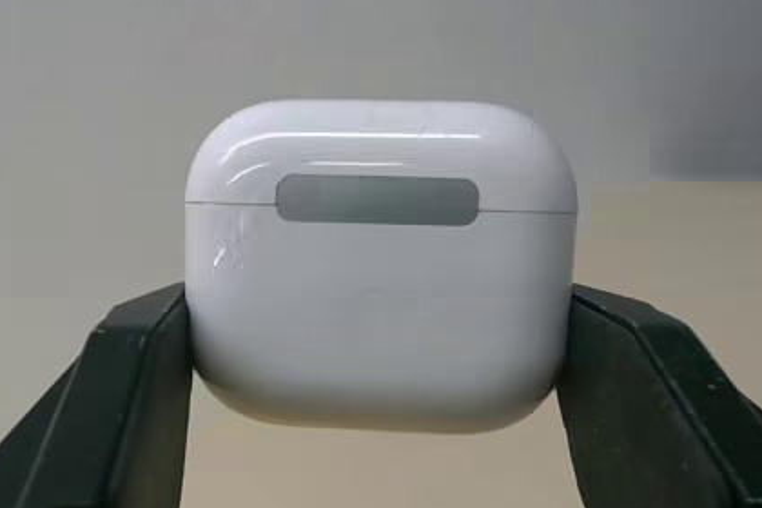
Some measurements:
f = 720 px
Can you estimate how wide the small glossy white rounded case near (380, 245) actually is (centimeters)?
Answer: Approx. 4.8 centimeters.
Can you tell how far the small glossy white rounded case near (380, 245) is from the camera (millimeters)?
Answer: Approx. 88 millimeters.
